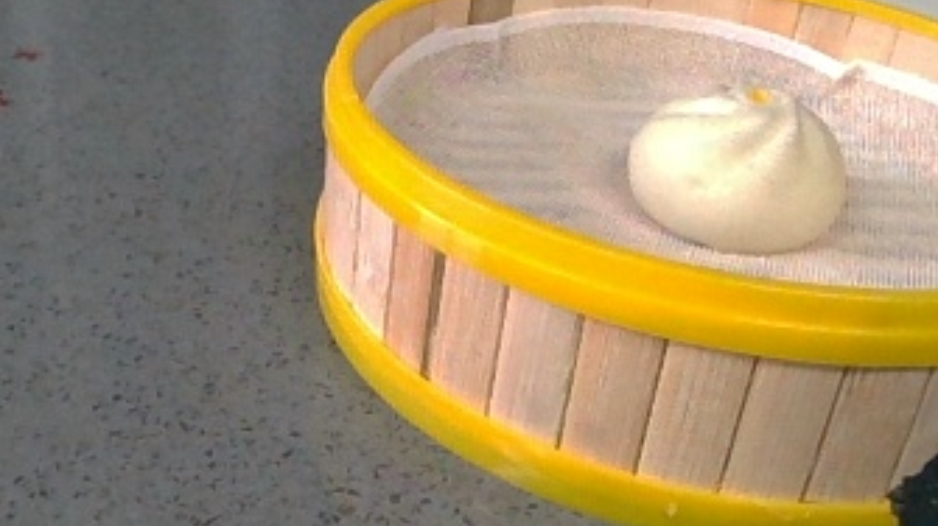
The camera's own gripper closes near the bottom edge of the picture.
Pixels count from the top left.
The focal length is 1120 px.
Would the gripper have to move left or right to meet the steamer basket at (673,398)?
right
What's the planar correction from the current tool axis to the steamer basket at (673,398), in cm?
right by 6.5 centimetres, down by 7.1 centimetres
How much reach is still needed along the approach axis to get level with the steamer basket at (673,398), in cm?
11.3 centimetres
